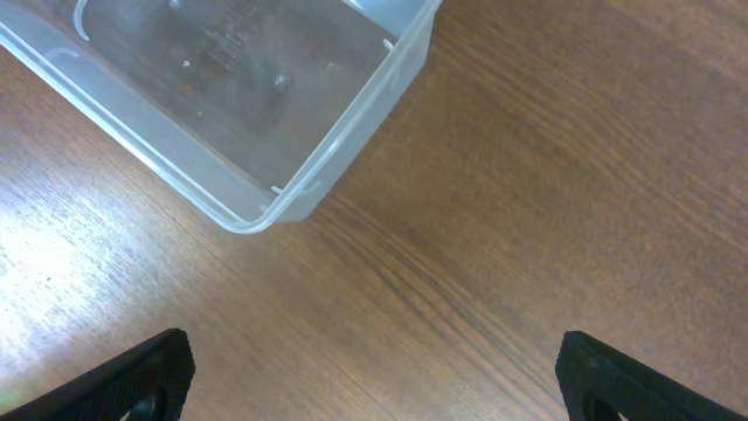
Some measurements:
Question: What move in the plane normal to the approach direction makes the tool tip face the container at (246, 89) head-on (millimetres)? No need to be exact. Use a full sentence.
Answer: The planar move that aligns the end effector with the container at (246, 89) is 104 millimeters to the left and 32 millimeters up.

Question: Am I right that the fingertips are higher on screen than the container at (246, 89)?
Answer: No.

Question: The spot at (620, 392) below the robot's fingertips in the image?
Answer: Yes.

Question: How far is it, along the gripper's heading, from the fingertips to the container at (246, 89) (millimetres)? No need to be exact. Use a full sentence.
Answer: The gripper's remaining advance to be level with the container at (246, 89) is 252 millimeters.

